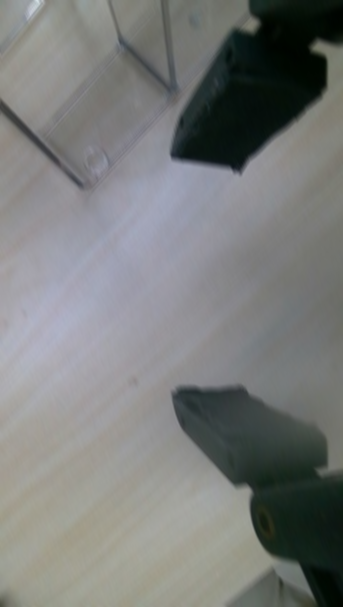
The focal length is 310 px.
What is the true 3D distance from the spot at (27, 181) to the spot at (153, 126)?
3.5 inches
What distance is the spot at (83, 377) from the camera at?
8.1 inches
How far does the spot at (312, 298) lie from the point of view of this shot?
7.5 inches
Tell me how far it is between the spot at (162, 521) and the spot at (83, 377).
4.4 inches
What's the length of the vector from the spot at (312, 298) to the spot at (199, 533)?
6.8 inches
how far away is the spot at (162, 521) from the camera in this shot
8.2 inches
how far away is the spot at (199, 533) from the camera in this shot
8.1 inches
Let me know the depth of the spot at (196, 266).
7.7 inches
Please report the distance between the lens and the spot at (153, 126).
7.6 inches
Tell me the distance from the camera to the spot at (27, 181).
7.9 inches
